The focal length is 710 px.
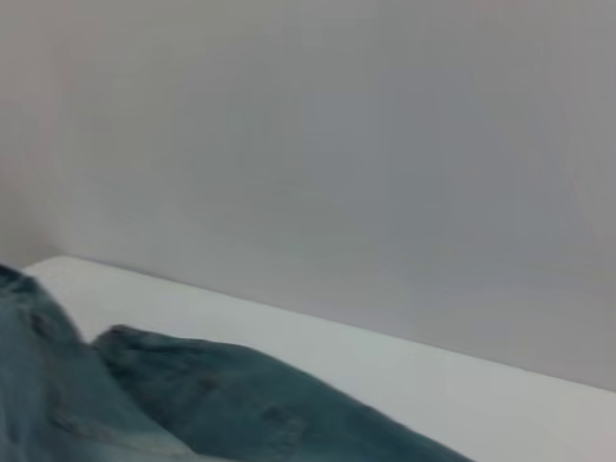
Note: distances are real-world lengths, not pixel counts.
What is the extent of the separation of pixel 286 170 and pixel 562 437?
284 mm

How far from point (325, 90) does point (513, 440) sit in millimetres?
267

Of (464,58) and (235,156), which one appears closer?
(464,58)

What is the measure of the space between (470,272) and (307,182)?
14.9 cm

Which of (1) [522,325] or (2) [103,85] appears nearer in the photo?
(1) [522,325]

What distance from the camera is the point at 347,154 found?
0.528 metres

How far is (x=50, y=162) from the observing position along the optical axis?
0.838 metres

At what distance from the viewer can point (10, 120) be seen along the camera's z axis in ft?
2.822

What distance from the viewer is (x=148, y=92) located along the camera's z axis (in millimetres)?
657

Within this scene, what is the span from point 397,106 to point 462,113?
0.049 metres

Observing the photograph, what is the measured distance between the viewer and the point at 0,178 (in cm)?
94.7

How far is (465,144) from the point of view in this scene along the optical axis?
457 mm

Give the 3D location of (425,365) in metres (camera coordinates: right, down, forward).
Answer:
(0.086, 0.099, 0.527)

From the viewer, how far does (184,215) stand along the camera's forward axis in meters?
0.702

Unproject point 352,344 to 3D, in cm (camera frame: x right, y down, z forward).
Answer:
(3.6, 9.2, 57.7)

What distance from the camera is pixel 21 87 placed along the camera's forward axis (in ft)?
2.646

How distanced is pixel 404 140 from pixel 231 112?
0.559ft

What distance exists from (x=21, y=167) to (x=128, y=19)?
0.344 metres

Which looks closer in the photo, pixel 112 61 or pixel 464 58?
pixel 464 58

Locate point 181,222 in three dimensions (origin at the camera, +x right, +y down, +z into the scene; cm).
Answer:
(-12.6, -0.9, 71.0)

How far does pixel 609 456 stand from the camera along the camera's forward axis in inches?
15.95
